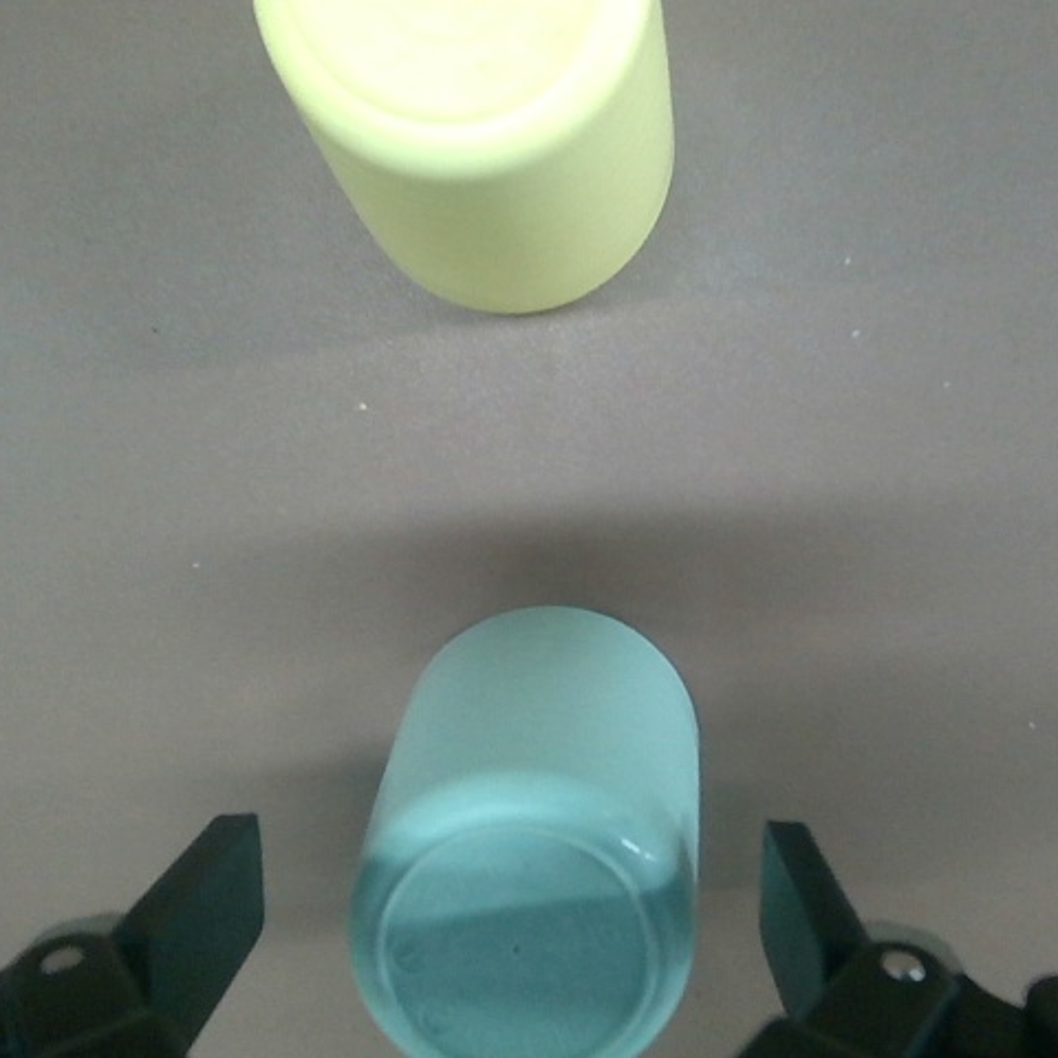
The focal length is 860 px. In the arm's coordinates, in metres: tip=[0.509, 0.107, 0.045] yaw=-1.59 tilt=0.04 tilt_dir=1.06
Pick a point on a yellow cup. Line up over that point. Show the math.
Yellow cup: pixel (474, 146)
Where the gripper would land: (520, 842)
Error right in the picture ≈ -0.001 m
Error up in the picture ≈ 0.118 m
Picture right, in the arm's axes = (cos(yaw), sin(yaw)) = (cos(-1.59), sin(-1.59)) = (-0.019, -1.000)
Picture up, in the arm's axes = (-sin(yaw), cos(yaw)) = (1.000, -0.019)
Move = error right × picture right + error up × picture up = -0.001 × (-0.019, -1.000) + 0.118 × (1.000, -0.019) = (0.118, -0.001) m
Target = tip + move = (0.509, 0.107) + (0.118, -0.001) = (0.627, 0.106) m
Length of the move = √(0.118² + (-0.001)²) = 0.118 m
Lined up to begin with (within 0.02 m)? 0.118 ≥ 0.02, so no
